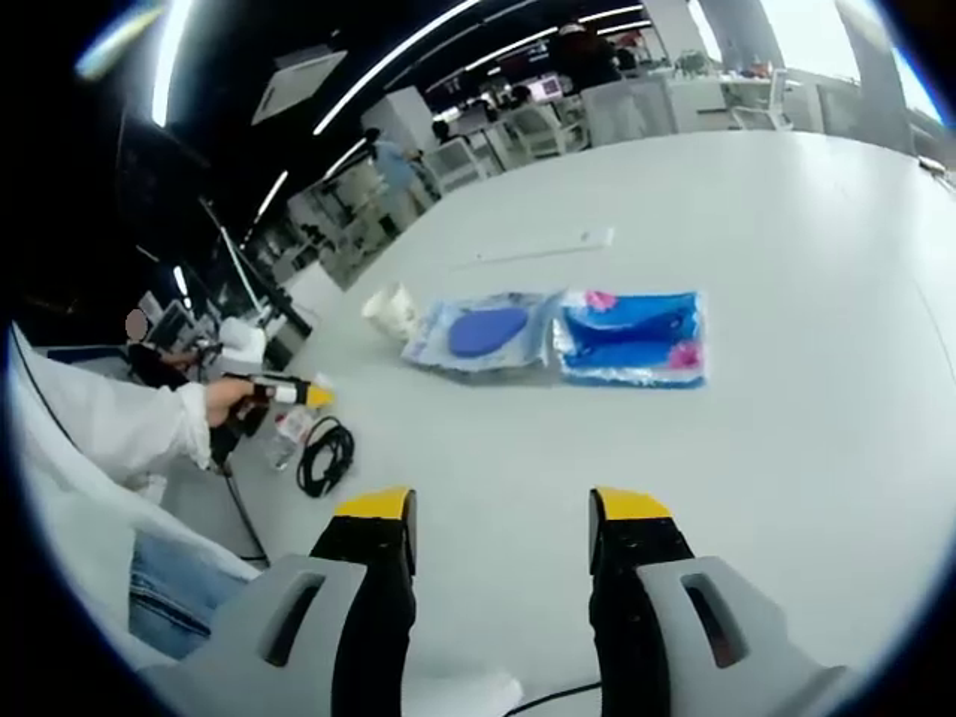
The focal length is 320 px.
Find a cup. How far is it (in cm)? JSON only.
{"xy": [390, 312], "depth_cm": 39.1}
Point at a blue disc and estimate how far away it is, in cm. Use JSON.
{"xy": [480, 332], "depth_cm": 36.4}
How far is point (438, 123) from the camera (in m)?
2.588
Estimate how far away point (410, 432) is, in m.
0.329
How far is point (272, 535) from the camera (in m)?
0.306
